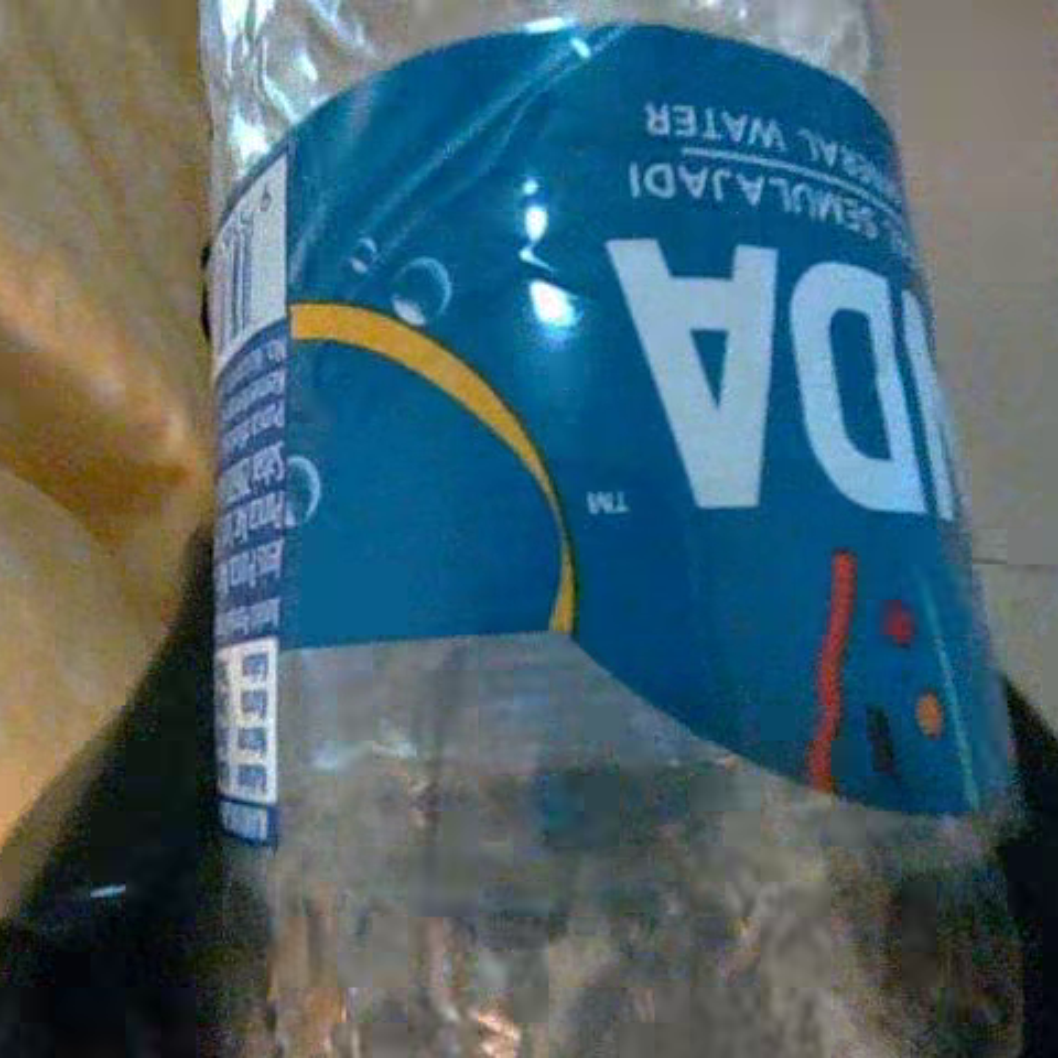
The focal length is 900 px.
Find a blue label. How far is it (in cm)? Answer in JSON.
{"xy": [583, 340], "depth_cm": 5.9}
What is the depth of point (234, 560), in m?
0.067
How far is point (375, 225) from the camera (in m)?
0.063
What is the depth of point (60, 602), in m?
0.177
